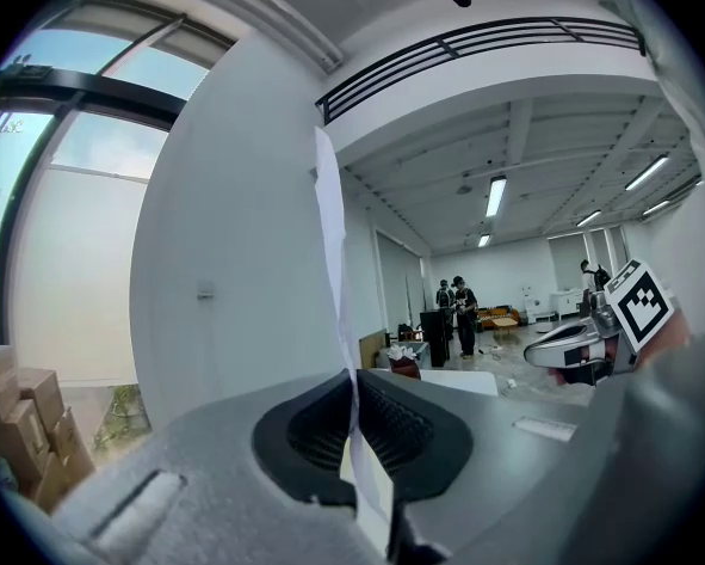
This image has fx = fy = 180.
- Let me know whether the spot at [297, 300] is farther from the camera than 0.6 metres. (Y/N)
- Y
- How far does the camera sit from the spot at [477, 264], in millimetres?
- 4466 millimetres
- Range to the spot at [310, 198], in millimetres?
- 1519 millimetres
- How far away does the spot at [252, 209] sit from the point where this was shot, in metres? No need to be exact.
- 1.04 metres
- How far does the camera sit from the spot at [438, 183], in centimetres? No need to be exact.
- 223 centimetres
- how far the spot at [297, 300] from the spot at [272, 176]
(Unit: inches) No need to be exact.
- 38 inches
